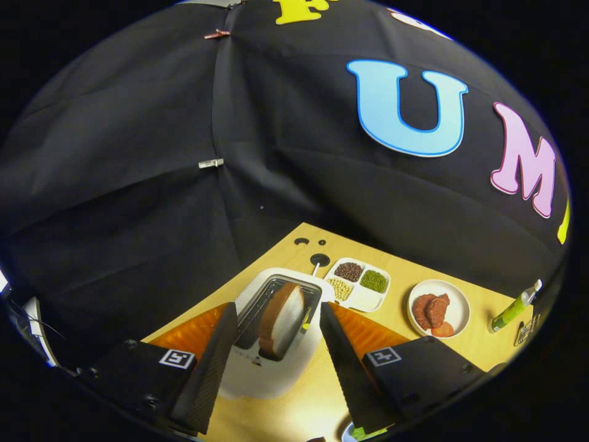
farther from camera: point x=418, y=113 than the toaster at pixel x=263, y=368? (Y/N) Y.
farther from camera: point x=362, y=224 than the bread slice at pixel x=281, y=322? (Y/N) Y.
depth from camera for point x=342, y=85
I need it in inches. 16.3 inches.
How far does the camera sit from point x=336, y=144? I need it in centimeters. 52.4 centimeters.
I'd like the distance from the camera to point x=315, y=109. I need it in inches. 19.5 inches.
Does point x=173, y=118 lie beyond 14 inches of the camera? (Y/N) Y.
